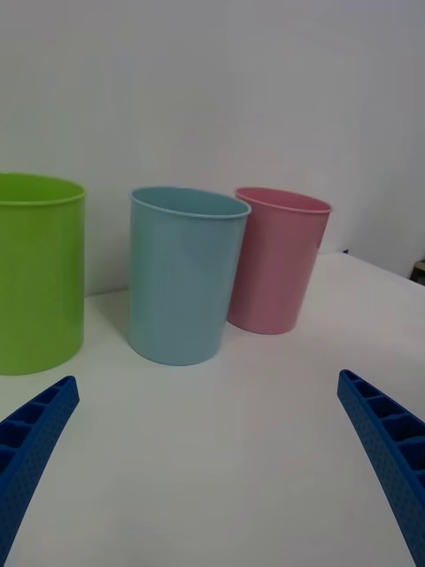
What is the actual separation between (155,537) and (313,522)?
14.2 centimetres

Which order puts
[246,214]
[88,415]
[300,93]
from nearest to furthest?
[88,415] < [246,214] < [300,93]

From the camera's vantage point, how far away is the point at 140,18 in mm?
497

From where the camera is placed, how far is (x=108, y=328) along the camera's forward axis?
56.6cm

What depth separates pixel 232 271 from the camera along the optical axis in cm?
47.7

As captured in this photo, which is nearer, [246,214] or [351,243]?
[246,214]

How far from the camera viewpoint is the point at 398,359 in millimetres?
576

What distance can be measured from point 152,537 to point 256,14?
75.0 cm

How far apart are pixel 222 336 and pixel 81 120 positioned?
1.309 feet

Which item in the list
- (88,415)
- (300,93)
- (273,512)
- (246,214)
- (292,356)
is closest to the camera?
(273,512)

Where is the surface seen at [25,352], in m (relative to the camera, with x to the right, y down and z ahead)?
(-0.231, 0.083, 0.430)

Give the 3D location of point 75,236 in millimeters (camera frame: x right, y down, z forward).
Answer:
(-162, -58, 415)

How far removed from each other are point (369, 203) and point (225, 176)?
549 millimetres

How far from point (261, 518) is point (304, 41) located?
782 millimetres

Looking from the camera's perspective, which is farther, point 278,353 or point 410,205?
point 410,205

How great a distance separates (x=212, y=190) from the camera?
693mm

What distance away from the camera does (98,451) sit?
35.4 centimetres

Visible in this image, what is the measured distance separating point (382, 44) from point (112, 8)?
63.7 cm

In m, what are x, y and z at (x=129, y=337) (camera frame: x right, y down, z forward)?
(-0.124, 0.080, 0.532)

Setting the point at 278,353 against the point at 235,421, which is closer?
the point at 235,421

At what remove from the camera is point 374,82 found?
0.824 meters

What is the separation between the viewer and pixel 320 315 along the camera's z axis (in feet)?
2.308

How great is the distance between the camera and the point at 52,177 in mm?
477
